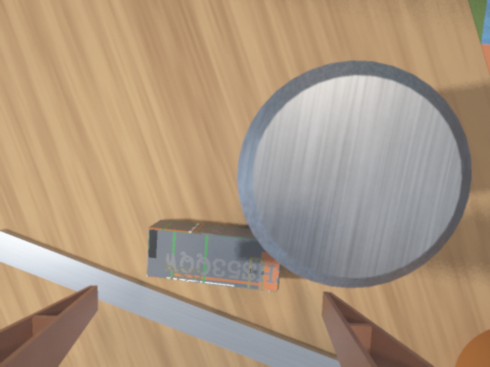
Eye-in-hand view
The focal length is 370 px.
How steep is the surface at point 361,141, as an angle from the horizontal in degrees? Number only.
0
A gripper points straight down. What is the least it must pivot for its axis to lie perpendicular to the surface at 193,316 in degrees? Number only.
0
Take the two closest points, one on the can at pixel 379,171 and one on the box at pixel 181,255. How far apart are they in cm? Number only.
2
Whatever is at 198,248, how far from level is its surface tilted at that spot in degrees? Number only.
0
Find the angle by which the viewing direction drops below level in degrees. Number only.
81
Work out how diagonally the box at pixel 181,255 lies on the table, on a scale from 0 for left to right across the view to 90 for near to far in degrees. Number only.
5
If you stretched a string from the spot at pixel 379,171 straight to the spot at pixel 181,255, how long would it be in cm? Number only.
15
